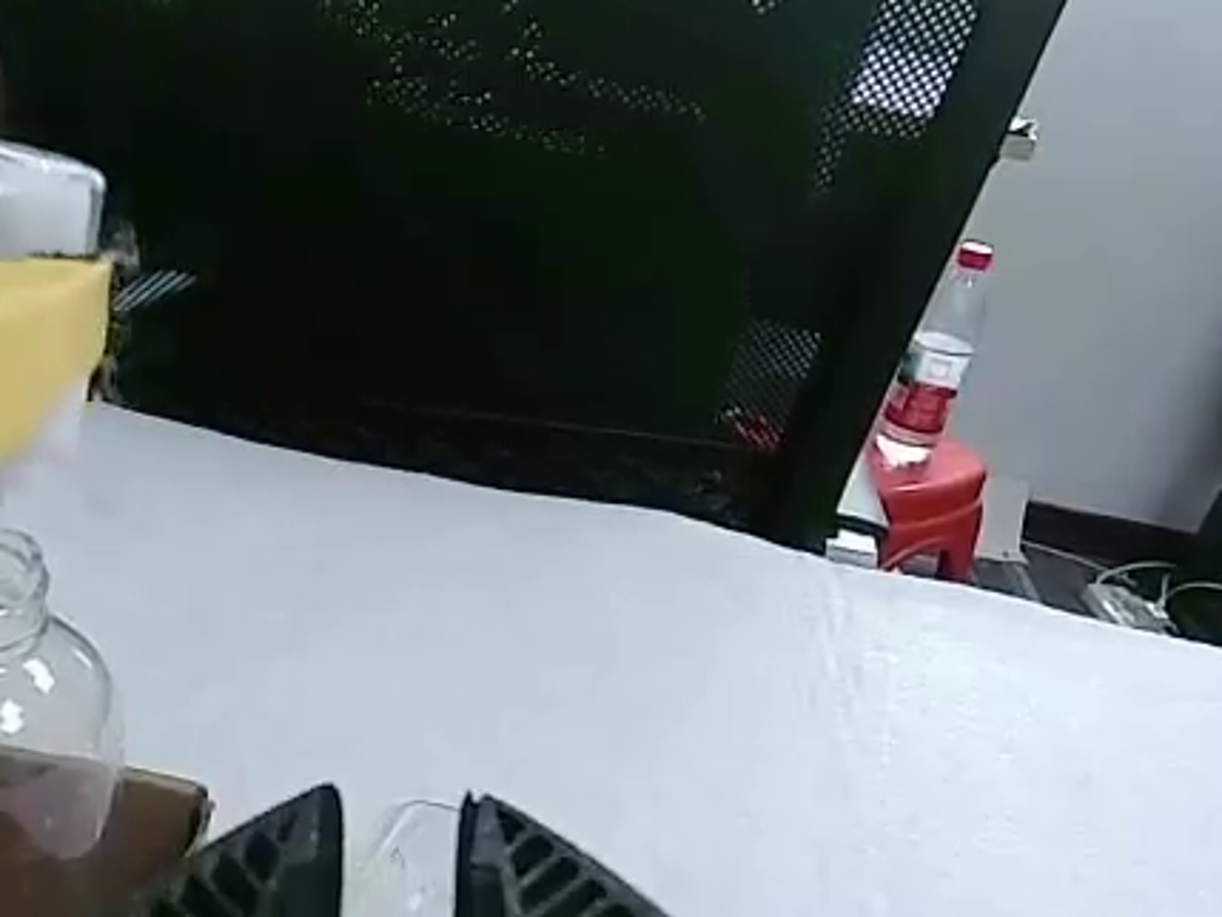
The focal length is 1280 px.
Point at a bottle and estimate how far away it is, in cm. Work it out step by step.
Pixel: (935, 360)
Opposite edges: (895, 464), (980, 244)
Size in pixels = √((980 - 895)² + (464 - 244)²) = 236 px
True size ≈ 20.8 cm
Depth = focal length × true size / size in pixels = 1280 × 20.8 / 236 = 112.8 cm
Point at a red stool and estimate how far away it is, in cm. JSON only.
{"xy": [930, 499], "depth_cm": 123.8}
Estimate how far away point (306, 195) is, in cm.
55.7
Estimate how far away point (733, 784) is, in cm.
34.4
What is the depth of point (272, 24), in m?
0.522
